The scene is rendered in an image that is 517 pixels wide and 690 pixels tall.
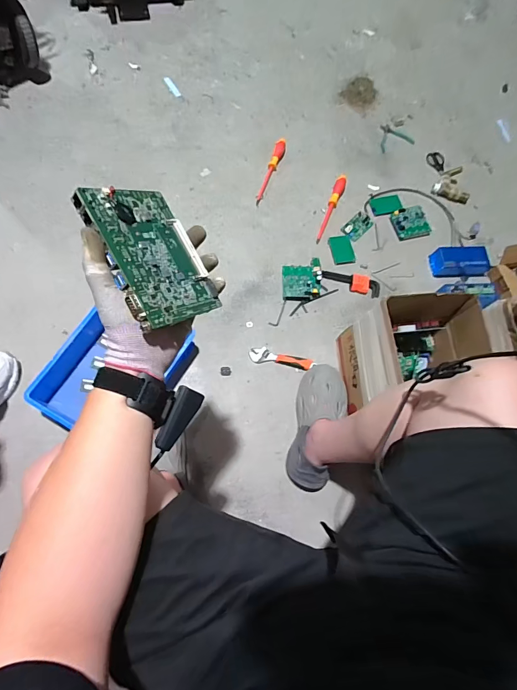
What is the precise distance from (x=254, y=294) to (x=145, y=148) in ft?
1.95

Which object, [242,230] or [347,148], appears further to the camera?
[347,148]

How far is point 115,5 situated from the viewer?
4.372 feet

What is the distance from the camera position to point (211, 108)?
4.164 feet

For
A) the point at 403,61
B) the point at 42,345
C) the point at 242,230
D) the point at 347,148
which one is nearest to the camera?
the point at 42,345

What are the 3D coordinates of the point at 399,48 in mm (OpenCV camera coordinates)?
(490, -1041, 1407)

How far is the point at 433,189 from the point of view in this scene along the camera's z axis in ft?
4.01

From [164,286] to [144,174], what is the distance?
0.92m

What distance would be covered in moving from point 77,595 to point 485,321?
2.805ft

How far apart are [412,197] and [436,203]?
0.07 meters

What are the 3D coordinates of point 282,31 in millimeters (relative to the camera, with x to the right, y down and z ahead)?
(79, -1125, 1407)

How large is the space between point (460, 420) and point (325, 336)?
0.58 meters

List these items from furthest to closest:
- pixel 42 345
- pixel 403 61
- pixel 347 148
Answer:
pixel 403 61, pixel 347 148, pixel 42 345

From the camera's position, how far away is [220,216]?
111.7 cm

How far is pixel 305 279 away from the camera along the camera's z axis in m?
1.07

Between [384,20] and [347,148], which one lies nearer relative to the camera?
[347,148]

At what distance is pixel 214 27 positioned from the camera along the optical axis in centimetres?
141.1

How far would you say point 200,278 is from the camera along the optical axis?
405mm

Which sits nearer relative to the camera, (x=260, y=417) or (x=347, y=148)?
(x=260, y=417)

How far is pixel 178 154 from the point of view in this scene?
3.884 feet

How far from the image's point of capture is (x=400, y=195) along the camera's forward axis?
120.3 cm

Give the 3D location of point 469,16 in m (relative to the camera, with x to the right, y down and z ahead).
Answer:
(0.746, -1.167, 1.451)

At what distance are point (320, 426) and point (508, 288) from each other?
0.70 m
